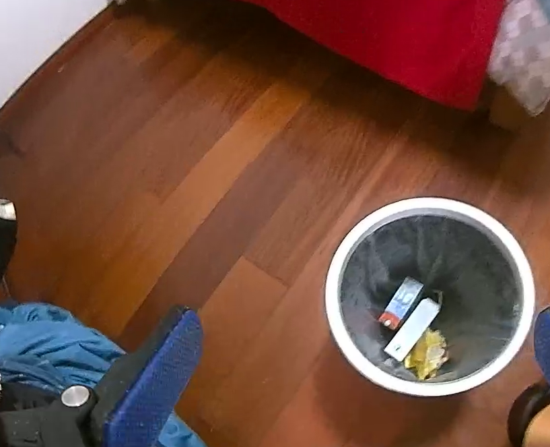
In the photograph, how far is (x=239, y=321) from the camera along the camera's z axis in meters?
0.781

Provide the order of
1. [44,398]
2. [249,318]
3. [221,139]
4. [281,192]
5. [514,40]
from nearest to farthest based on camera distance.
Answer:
[44,398]
[514,40]
[249,318]
[281,192]
[221,139]

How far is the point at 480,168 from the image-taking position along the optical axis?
0.803 m

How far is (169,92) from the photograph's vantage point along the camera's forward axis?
112.3cm

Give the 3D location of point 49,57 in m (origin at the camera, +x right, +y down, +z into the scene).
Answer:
(-0.902, -0.589, 1.330)

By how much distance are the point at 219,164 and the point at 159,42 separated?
1.974 ft

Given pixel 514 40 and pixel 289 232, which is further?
pixel 289 232

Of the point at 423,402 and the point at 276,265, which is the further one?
the point at 276,265

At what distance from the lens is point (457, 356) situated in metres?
0.575

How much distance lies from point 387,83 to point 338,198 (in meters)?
0.347

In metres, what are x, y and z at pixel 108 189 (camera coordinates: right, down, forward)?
(-0.437, -0.077, 1.010)

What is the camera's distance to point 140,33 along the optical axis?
1313mm

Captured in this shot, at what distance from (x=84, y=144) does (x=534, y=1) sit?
3.800ft

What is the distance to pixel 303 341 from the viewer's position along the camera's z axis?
2.413 ft

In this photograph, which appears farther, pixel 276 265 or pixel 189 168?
pixel 189 168

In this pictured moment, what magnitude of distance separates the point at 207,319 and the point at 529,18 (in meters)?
0.798

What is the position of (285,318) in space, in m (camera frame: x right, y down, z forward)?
(0.016, 0.177, 0.762)

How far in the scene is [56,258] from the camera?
954mm

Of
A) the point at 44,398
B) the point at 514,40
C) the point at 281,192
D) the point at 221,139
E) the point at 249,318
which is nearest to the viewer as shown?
the point at 44,398

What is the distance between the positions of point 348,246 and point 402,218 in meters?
0.086

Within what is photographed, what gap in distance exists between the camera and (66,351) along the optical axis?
581 mm

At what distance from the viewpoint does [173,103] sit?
109.8cm

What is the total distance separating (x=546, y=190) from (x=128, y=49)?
1334 mm
